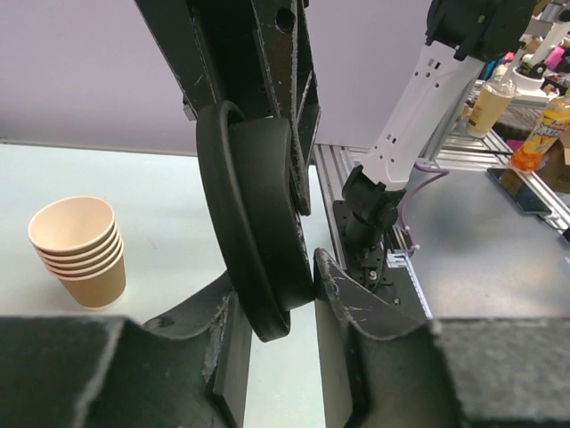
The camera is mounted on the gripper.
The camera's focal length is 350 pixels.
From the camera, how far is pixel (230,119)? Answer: 0.108 m.
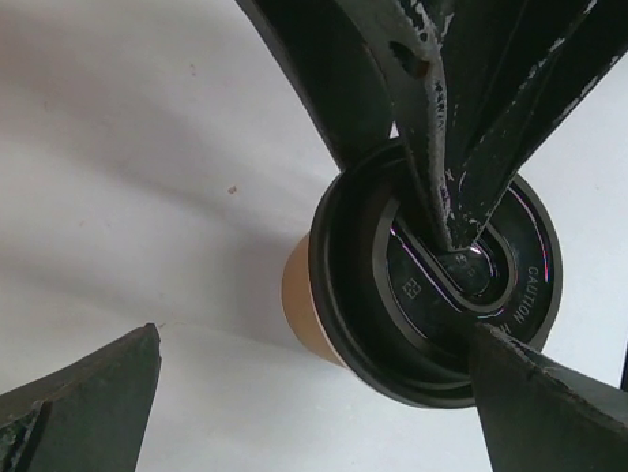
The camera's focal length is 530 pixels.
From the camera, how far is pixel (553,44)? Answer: 0.116 m.
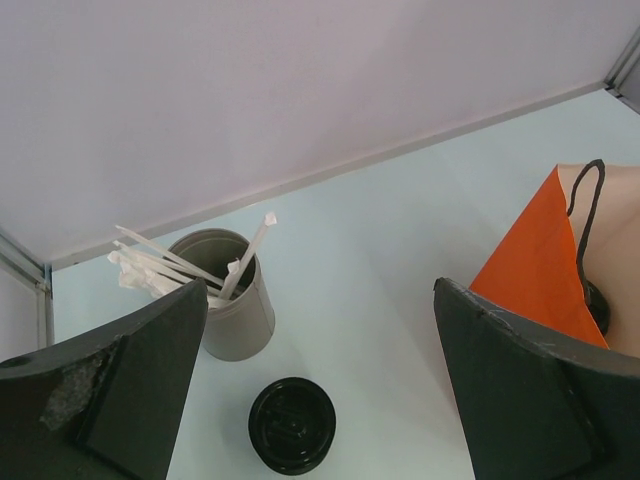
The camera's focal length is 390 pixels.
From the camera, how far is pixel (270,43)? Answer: 0.490 m.
